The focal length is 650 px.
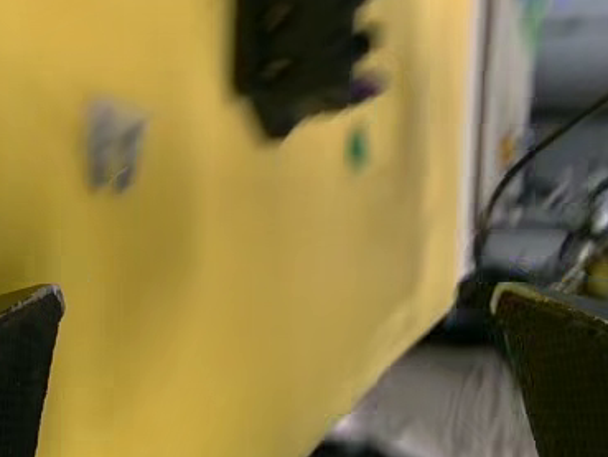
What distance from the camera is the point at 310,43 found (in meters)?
0.196

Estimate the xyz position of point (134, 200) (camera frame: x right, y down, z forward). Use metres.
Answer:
(-0.042, -0.007, 0.153)

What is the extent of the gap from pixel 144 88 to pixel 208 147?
36 mm

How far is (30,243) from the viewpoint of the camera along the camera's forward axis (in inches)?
4.75

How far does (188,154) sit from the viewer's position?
0.179 m

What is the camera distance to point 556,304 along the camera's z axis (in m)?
0.092

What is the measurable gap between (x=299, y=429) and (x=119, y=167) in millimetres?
168

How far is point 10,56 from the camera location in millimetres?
117

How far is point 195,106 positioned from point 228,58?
0.026 meters

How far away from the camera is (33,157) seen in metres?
0.122

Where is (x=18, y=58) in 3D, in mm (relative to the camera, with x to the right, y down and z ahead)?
(-55, -33, 119)

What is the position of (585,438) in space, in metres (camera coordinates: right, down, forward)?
(0.035, 0.026, 0.083)

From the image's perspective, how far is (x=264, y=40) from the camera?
0.637ft

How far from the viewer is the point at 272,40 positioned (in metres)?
0.194

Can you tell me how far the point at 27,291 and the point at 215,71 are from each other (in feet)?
0.383

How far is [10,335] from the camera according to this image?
0.253 ft
